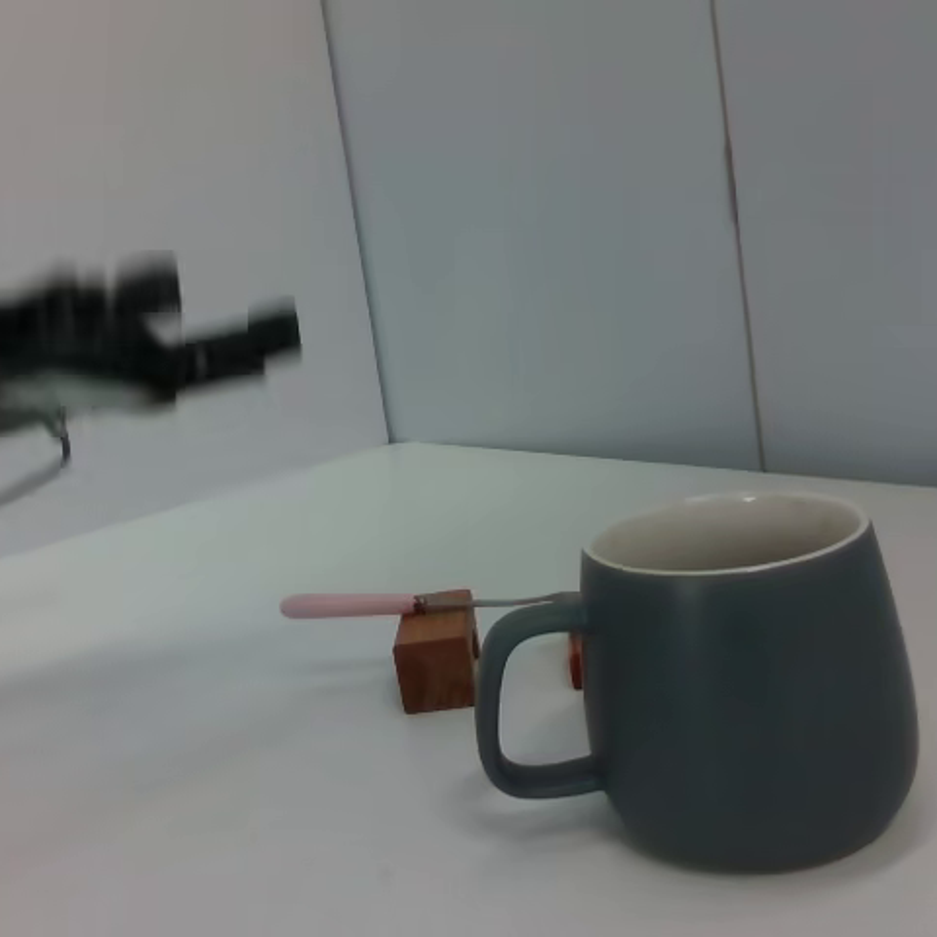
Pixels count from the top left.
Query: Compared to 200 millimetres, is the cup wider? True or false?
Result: false
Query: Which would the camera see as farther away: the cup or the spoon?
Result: spoon
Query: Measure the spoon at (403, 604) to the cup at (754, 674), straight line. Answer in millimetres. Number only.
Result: 209
